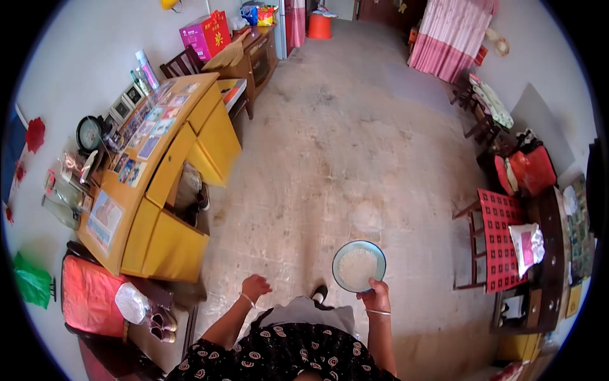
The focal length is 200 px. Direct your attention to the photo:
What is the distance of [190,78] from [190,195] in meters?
0.832

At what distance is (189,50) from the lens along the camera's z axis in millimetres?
1138

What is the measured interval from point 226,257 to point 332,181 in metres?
1.035

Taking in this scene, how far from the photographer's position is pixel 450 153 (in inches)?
71.75

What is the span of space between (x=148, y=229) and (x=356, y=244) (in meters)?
0.895

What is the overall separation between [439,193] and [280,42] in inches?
106.04

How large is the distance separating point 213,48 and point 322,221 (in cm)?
173.2

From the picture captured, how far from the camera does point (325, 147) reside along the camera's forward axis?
5.807ft

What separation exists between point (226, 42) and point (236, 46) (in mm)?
268

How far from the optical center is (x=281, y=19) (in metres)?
1.813

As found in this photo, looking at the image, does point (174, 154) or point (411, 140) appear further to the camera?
point (411, 140)

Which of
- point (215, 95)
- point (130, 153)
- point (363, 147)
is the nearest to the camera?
point (130, 153)

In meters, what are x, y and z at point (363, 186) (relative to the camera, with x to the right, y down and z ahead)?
(0.497, -0.023, 1.606)

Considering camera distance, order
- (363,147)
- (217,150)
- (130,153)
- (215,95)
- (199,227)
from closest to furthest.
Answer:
(130,153), (215,95), (217,150), (199,227), (363,147)

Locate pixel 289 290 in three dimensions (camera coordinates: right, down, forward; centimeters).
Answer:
(-10.0, 69.9, 122.5)

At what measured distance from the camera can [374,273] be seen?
433 millimetres

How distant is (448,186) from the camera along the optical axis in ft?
5.271

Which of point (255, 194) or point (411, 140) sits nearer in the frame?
point (255, 194)

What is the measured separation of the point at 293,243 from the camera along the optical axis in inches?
53.81

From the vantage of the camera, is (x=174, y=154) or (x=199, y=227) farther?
(x=199, y=227)

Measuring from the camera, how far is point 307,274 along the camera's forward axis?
4.194ft

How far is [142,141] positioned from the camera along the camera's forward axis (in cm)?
73.4

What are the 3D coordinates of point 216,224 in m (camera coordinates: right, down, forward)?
(-0.690, 0.278, 1.422)
